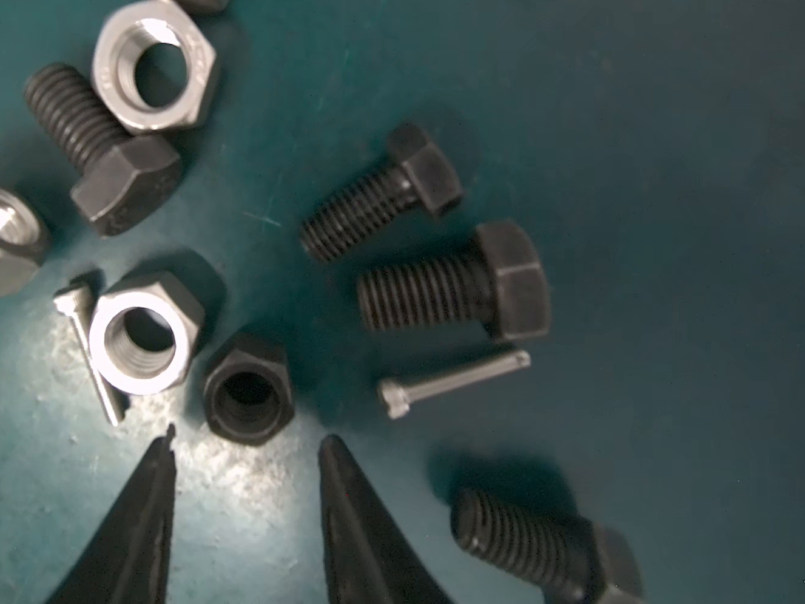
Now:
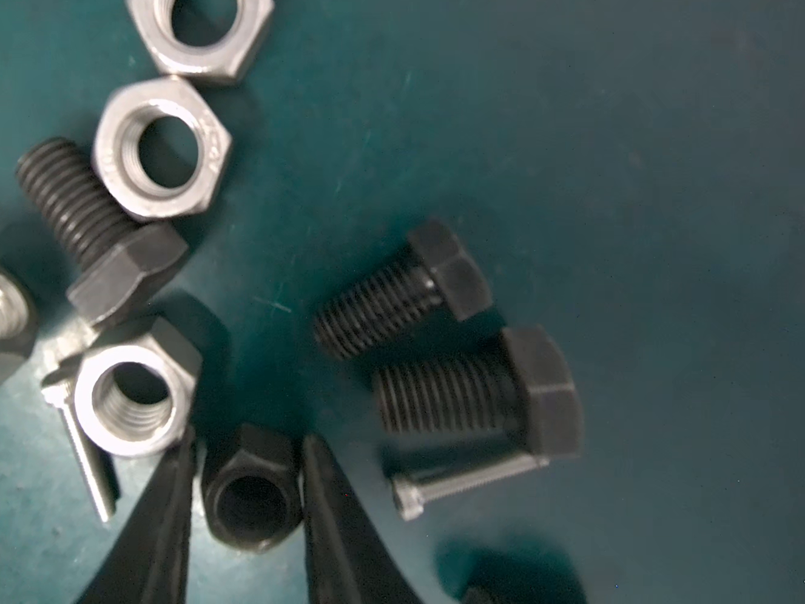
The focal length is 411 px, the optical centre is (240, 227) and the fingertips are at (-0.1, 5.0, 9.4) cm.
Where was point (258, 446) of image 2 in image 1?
[251, 347]
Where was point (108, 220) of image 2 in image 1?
[106, 132]
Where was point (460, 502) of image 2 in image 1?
[445, 405]
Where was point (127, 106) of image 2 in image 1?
[120, 27]
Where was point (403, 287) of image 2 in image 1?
[381, 188]
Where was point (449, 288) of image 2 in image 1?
[420, 179]
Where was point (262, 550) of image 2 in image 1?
[258, 443]
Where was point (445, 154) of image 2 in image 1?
[419, 68]
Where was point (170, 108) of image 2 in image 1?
[160, 29]
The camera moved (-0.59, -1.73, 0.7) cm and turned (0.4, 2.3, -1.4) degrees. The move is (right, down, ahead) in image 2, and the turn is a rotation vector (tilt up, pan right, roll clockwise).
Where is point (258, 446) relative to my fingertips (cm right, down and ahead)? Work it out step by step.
Same point in image 1: (251, 347)
Lens distortion: small
With the camera's turn undone = (251, 347) rotated by (-0.4, -2.3, 1.4) degrees = (232, 350)
Parallax in y = 350 - 446 = -96 px
Pixels from centre = 350 - 227 = 123 px
Depth = (focal length * move down - pixels from centre * move ahead) / parallax = (411 * (-1.73) - 123 * 0.7) / (-96) = (-711.03 - 86.1) / (-96) = -797.13 / (-96) = 8.3 cm
Right of the camera ~ 0.4 cm
Down from the camera ~ 4.1 cm
Offset = (right, down, depth) - fingertips = (0.4, 4.1, 8.3) - (-0.1, 5.0, 9.4) = (0.5, -0.9, -1.1) cm
Is that point where the fingertips would close? maybe
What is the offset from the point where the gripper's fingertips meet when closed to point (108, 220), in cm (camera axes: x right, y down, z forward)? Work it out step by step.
Same point in image 1: (106, 132)
Lens distortion: small
With the camera's turn undone = (106, 132) rotated by (-0.4, -2.3, 1.4) degrees = (90, 130)
Parallax in y = 130 - 220 = -90 px
Pixels from centre = 130 - 227 = -97 px
Depth = (focal length * move down - pixels from centre * move ahead) / parallax = (411 * (-1.73) - (-97) * 0.7) / (-90) = (-711.03 - (-67.9)) / (-90) = -643.13 / (-90) = 7.1 cm
Right of the camera = (x - centre x) * depth / focal length = (108 - 240) * 7.1 / 411 = -2.3 cm
Down from the camera = (y - centre y) * depth / focal length = (220 - 227) * 7.1 / 411 = -0.1 cm
Offset = (right, down, depth) - fingertips = (-2.3, -0.1, 7.1) - (-0.1, 5.0, 9.4) = (-2.2, -5.1, -2.3) cm
Is that point where the fingertips would close? no
